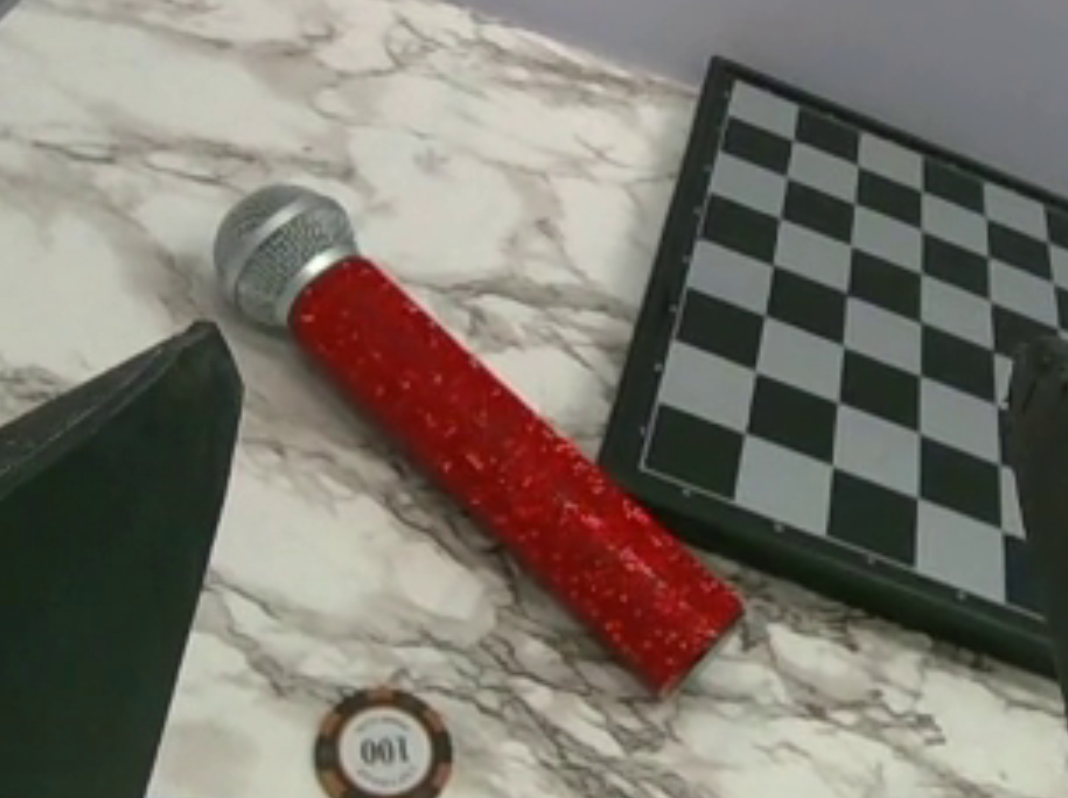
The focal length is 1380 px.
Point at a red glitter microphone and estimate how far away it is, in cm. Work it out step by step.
Location: (295, 274)
Edges: (235, 205), (700, 661)
Apparent size = √((700 − 235)² + (661 − 205)²) = 651 px
True size ≈ 22.3 cm
Depth = focal length × true size / apparent size = 1380 × 22.3 / 651 = 47.3 cm
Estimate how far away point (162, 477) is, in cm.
12.9
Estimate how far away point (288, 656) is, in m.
0.408
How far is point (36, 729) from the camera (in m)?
0.104
